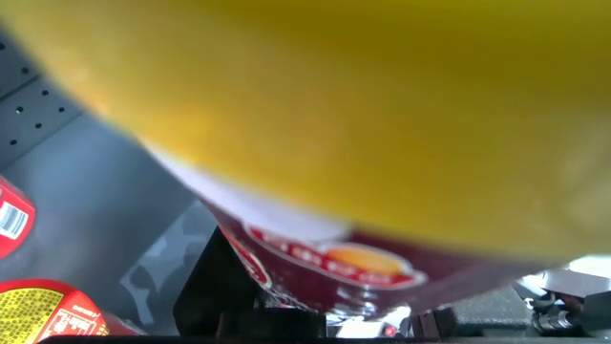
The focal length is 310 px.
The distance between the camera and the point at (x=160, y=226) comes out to 27.2 centimeters.
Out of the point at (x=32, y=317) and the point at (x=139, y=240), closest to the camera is the point at (x=32, y=317).
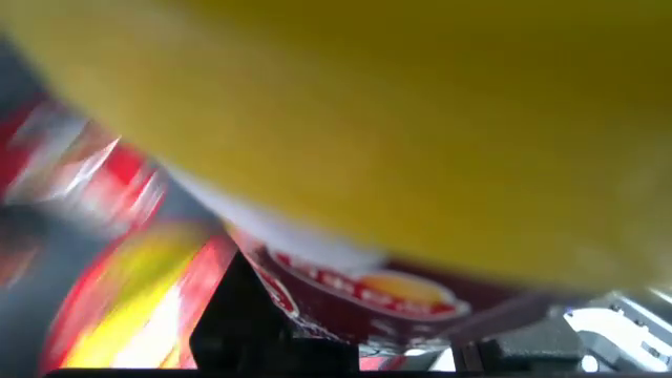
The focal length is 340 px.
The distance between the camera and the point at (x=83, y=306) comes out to 18.3 centimeters.
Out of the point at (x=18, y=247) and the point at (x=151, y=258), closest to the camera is the point at (x=151, y=258).
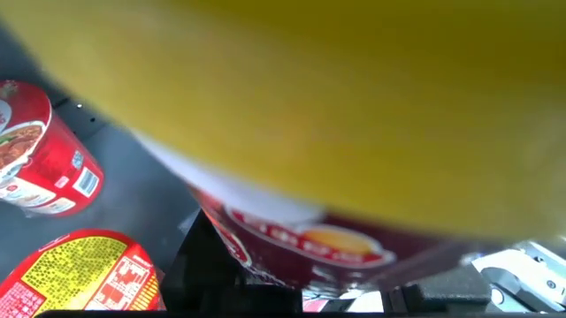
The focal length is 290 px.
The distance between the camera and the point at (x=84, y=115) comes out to 32.6 centimeters.
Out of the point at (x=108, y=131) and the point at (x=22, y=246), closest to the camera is the point at (x=22, y=246).
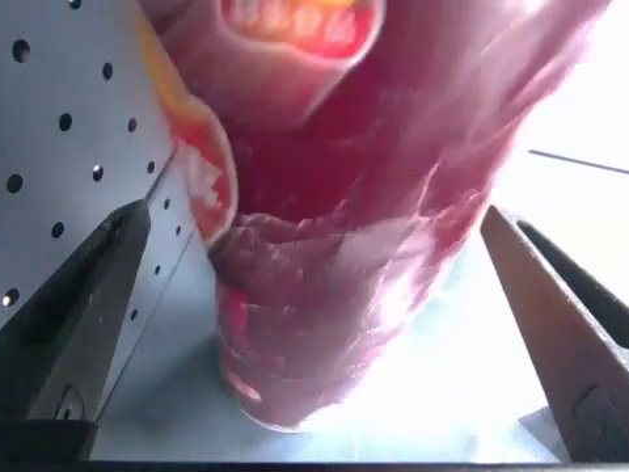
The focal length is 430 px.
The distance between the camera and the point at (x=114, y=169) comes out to 15.4 centimeters.
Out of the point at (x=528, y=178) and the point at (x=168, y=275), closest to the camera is the point at (x=168, y=275).
